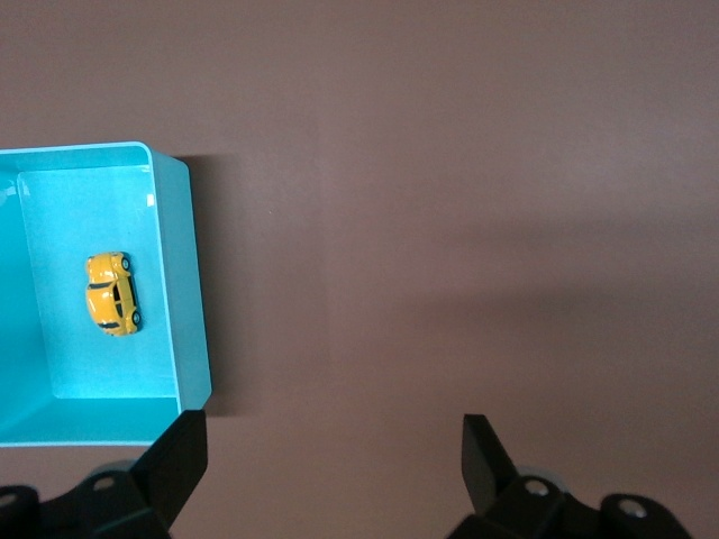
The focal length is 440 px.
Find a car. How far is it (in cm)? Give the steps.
Pixel: (112, 294)
Endpoints: (102, 254), (117, 335)
Size in pixels = √((117 - 102)² + (335 - 254)²) = 82 px
Real size ≈ 10.1 cm
Distance = focal length · real size / size in pixels = 440 · 10.1 / 82 = 54.2 cm
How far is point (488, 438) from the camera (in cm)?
13.2
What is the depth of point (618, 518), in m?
0.095
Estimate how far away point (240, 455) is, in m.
0.580
